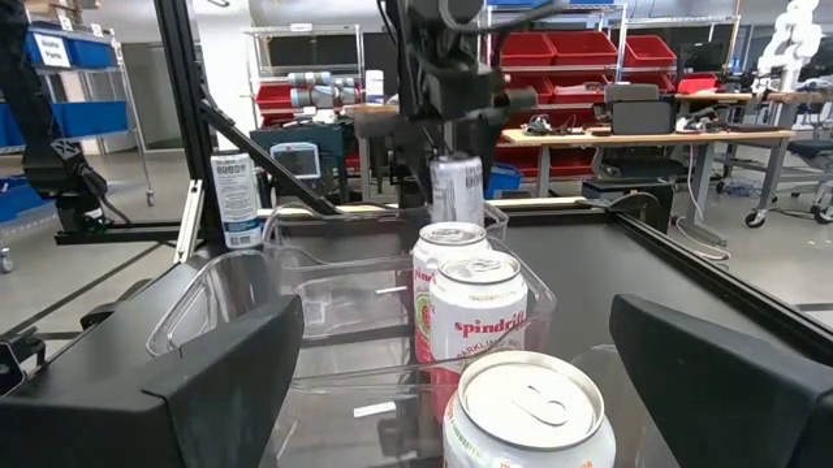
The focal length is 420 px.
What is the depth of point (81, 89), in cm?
339.0
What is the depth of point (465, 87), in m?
0.368
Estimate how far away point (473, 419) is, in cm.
15.6
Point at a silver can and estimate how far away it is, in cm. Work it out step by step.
Position in the image: (456, 173)
Edges: (432, 191), (482, 191)
Apparent size = 482 - 432 = 50 px
Real size ≈ 5.0 cm
Depth = focal length × real size / apparent size = 420 × 5.0 / 50 = 42.0 cm
